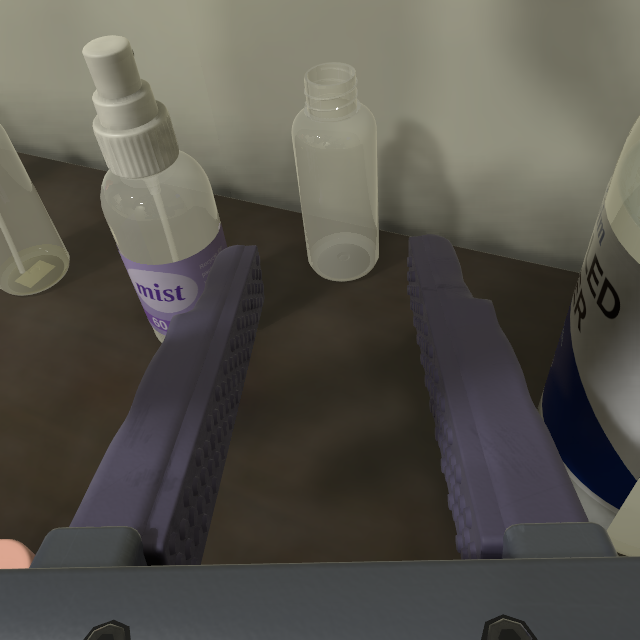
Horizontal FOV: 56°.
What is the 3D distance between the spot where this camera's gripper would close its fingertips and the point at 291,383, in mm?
72

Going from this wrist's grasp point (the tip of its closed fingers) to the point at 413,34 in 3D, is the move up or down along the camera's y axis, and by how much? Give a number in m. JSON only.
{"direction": "up", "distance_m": 0.091}

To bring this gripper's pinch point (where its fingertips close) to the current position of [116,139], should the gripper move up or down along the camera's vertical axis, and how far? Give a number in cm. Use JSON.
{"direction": "up", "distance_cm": 3.8}

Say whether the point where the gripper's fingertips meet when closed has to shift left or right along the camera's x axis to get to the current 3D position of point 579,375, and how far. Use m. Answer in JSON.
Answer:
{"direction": "right", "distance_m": 0.059}

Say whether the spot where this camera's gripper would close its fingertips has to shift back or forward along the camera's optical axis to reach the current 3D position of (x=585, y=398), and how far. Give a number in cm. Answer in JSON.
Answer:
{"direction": "back", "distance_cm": 2.1}

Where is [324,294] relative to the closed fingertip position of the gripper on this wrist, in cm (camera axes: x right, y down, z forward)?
(-0.2, 0.4, 9.0)

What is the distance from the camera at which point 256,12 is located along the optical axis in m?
0.243

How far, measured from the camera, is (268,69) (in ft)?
0.853

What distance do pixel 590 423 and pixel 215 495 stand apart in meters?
0.094

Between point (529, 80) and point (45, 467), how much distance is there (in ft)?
0.722

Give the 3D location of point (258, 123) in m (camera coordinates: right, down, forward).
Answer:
(-0.029, -0.092, 0.283)

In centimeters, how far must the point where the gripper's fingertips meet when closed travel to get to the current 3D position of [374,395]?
6.9

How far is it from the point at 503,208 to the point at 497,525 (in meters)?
0.204

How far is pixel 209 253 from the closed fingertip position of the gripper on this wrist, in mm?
61

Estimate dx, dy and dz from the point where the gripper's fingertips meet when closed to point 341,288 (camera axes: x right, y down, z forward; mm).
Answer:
(5, 1, 92)

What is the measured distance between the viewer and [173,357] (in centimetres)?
11.7

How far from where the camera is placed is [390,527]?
18.6 centimetres

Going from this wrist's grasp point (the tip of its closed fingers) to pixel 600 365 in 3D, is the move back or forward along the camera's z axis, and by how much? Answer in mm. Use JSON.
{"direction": "back", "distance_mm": 31}

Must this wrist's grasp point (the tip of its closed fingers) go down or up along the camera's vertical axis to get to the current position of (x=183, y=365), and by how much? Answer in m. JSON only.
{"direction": "down", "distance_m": 0.023}

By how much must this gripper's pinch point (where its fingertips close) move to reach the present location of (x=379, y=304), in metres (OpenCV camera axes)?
(0.021, 0.008, 0.083)
